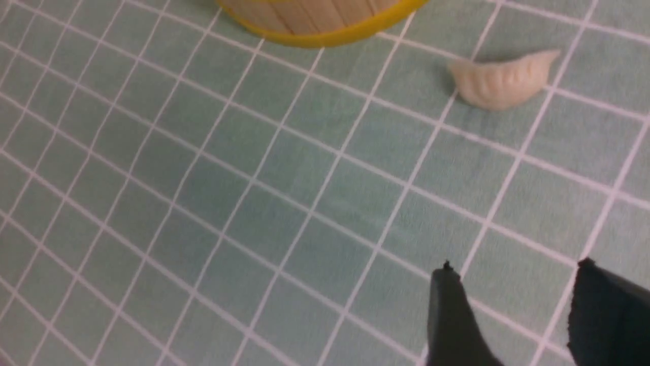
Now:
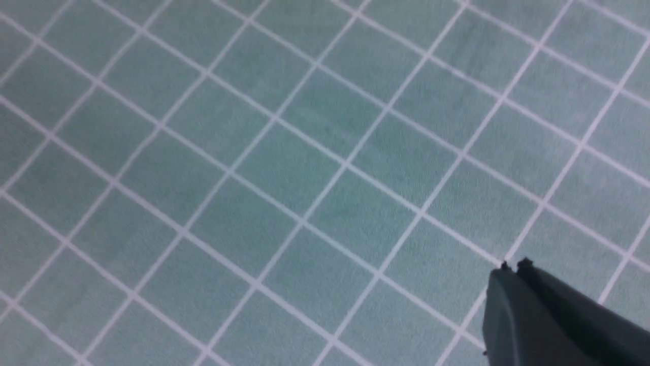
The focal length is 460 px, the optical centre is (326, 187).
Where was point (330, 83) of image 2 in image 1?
[354, 170]
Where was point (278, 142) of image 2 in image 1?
[315, 235]
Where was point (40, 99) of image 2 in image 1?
[137, 226]
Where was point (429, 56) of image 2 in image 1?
[444, 125]
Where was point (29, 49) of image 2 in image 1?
[125, 185]
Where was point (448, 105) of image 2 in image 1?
[469, 172]
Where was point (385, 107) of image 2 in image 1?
[405, 185]
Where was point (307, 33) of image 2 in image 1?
[329, 127]
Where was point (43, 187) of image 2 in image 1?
[146, 298]
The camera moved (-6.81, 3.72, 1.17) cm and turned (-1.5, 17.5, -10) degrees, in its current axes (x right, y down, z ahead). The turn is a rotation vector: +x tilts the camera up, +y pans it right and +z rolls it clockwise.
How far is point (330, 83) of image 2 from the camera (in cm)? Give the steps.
Same point in image 1: (354, 170)
Lens distortion: small
Corrected for the turn = (354, 170) rotated by (1.5, -17.5, 10) degrees = (216, 150)
Disparity in x = 216 - 330 = -114 px
Pixels from centre = 216 - 326 = -110 px
Depth = (focal length * move right - pixels from centre * move ahead) / disparity = (460 * (-6.81) - (-110) * 1.17) / (-114) = (-3132.6 - (-128.7)) / (-114) = -3003.9 / (-114) = 26.4 cm
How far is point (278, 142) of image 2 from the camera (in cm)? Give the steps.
Same point in image 1: (315, 235)
Lens distortion: small
Corrected for the turn = (315, 235) rotated by (1.5, -17.5, 10) degrees = (162, 210)
Disparity in x = 162 - 278 = -116 px
Pixels from centre = 162 - 326 = -164 px
Depth = (focal length * move right - pixels from centre * move ahead) / disparity = (460 * (-6.81) - (-164) * 1.17) / (-116) = (-3132.6 - (-191.88)) / (-116) = -2940.72 / (-116) = 25.4 cm
